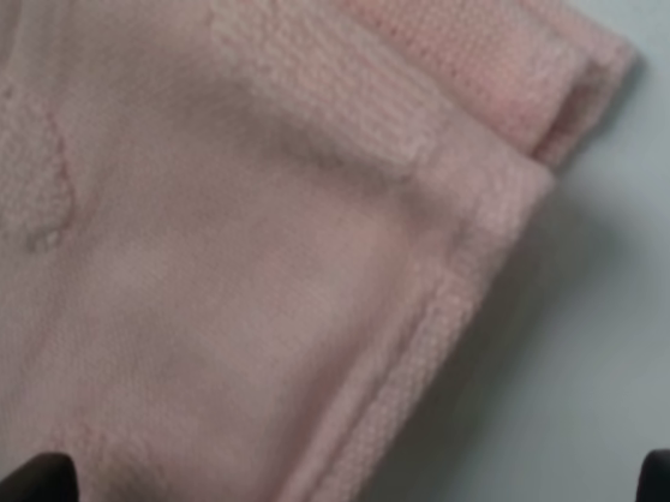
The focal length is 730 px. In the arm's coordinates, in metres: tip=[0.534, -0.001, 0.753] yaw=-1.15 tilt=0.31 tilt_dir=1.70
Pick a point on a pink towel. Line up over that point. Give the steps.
Pink towel: pixel (221, 276)
Going straight down, the gripper lands at: (346, 472)
Gap right in the image ~ -0.023 m
Gap up in the image ~ 0.030 m
Image right, in the arm's axes = (cos(yaw), sin(yaw)) = (cos(-1.15), sin(-1.15)) = (0.408, -0.913)
Image up, in the arm's axes = (-sin(yaw), cos(yaw)) = (0.913, 0.408)
Move = gap right * image right + gap up * image up = -0.023 * (0.408, -0.913) + 0.030 * (0.913, 0.408) = (0.018, 0.033) m
Target = tip + move = (0.534, -0.001) + (0.018, 0.033) = (0.552, 0.032) m
Distance to move = sqrt(0.018**2 + 0.033**2) = 0.038 m
Lined up to begin with (within 0.02 m)? 0.038 >= 0.02, so no
